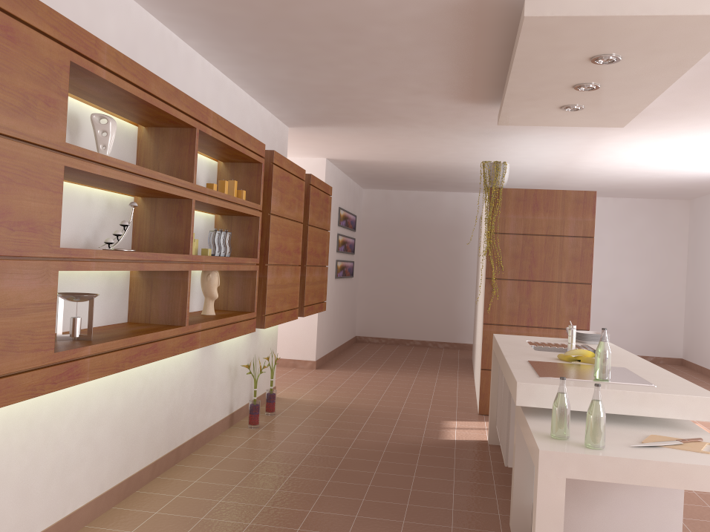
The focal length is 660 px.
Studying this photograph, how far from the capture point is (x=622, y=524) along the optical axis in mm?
2721

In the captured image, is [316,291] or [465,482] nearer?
[465,482]

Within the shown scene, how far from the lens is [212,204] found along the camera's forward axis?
3.38 meters

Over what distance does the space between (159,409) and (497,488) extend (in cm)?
200

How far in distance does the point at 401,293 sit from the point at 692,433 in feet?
26.1

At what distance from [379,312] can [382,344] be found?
1.70ft

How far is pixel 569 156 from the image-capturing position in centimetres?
684

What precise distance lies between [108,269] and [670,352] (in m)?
9.53

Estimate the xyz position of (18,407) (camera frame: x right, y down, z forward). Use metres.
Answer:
(-1.29, 0.54, 2.54)

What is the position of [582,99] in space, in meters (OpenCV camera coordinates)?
(1.41, -1.03, 4.06)

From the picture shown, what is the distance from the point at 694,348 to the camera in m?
9.46

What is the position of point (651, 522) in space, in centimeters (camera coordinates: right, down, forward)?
(122, 105, 270)

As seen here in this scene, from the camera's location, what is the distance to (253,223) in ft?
13.7

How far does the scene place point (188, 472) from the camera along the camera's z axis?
3.85 metres

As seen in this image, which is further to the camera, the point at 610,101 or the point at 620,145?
the point at 620,145

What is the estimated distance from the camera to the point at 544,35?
9.87ft

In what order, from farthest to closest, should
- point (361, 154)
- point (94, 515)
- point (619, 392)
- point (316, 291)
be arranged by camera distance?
point (361, 154) > point (316, 291) > point (94, 515) > point (619, 392)

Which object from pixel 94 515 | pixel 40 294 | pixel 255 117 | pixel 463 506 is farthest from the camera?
pixel 255 117

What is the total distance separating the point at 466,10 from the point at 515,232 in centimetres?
291

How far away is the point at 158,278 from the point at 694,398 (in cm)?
242

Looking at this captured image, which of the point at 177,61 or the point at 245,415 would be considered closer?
the point at 177,61

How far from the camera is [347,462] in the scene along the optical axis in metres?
4.20

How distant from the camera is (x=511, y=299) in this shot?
5.74 metres
